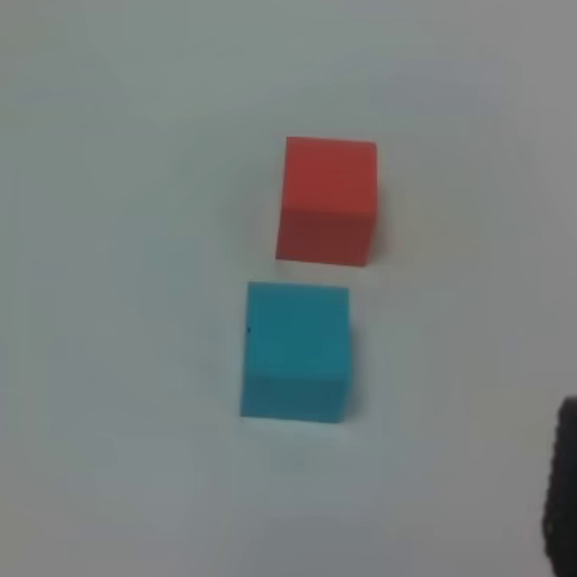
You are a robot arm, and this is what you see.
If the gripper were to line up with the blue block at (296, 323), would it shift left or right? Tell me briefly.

The blue block at (296, 323)? right.

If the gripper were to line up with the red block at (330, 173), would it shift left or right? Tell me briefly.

The red block at (330, 173)? right.

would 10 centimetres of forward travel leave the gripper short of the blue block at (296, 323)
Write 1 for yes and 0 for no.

1

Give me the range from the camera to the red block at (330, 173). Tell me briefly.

Roughly 39.4 centimetres.

